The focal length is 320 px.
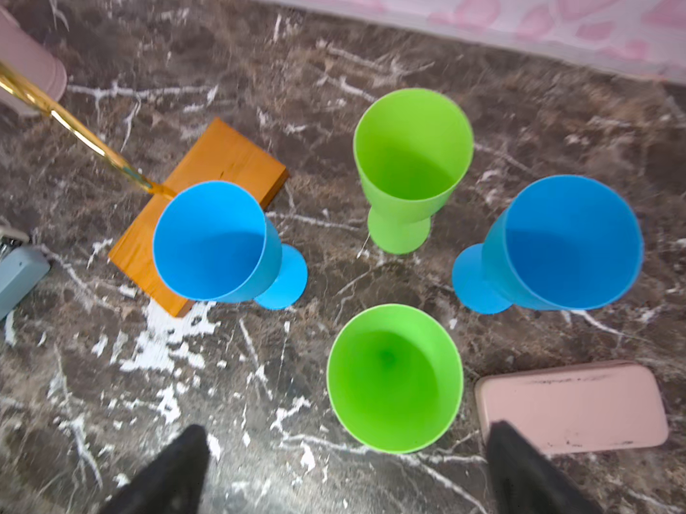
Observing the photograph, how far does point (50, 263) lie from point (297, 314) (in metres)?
0.339

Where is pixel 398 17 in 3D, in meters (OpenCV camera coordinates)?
(0.079, -0.317, 0.457)

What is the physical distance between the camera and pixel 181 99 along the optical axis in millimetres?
456

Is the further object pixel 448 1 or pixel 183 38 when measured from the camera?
pixel 183 38

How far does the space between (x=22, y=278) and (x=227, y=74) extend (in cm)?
35.6

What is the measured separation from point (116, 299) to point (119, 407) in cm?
12.0

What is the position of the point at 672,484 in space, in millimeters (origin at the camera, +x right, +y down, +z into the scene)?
(320, 207, 313)

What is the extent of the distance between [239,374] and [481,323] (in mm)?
281

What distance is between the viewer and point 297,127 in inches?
16.93

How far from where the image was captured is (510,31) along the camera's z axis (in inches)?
17.24

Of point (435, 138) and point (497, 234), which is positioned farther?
point (435, 138)

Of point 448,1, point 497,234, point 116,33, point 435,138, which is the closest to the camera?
point 497,234

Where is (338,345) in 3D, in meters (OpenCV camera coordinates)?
(-0.003, 0.055, 0.217)

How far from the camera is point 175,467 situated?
79mm

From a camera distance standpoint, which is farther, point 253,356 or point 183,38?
point 183,38

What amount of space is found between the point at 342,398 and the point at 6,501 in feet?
1.483

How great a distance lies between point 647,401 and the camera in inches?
11.87

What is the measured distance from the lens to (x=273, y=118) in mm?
436

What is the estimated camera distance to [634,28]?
38.9 centimetres

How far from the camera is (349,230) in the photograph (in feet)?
1.297

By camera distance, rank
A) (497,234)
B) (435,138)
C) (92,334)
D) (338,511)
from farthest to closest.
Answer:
(92,334) → (338,511) → (435,138) → (497,234)

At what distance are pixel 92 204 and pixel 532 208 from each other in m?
0.520

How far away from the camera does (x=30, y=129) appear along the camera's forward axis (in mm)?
473
